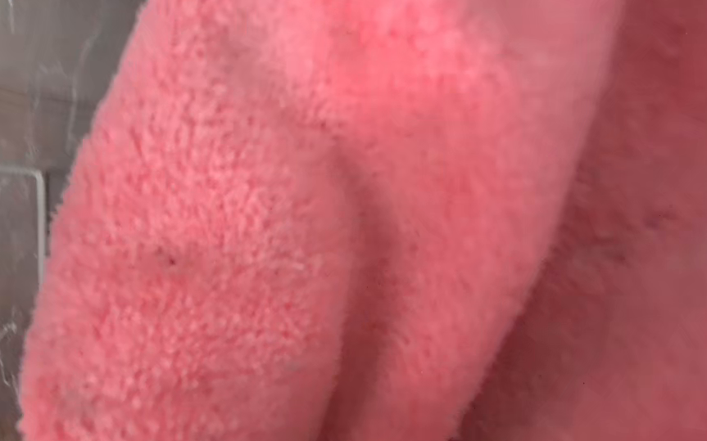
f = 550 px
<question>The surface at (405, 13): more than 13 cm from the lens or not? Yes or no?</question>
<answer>No.</answer>
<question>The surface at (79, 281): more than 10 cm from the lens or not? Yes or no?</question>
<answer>No.</answer>
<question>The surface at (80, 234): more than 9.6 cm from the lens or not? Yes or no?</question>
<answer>No.</answer>
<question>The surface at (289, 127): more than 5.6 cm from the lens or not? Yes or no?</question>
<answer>Yes.</answer>
